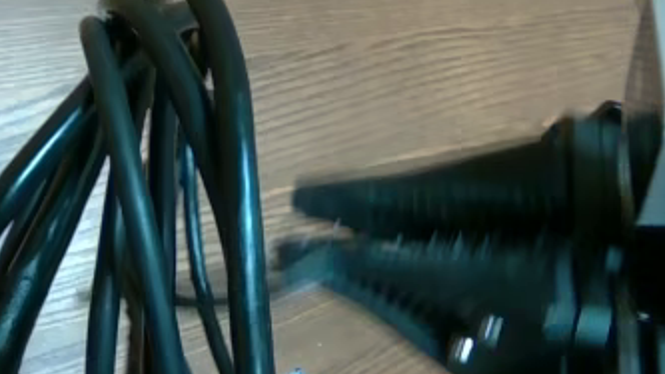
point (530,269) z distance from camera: 18 cm
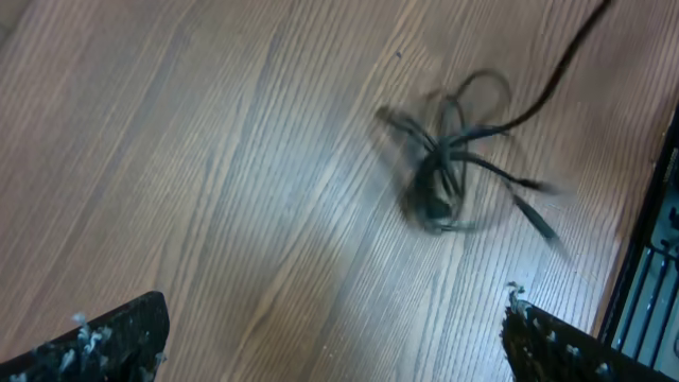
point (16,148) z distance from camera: 37 cm
